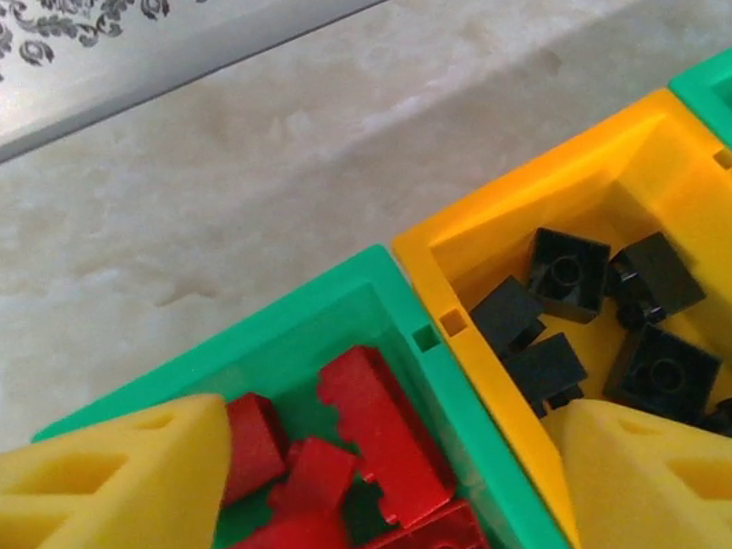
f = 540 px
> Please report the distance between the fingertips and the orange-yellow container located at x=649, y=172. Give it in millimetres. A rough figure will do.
168
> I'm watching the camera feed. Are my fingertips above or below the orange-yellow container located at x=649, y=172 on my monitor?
below
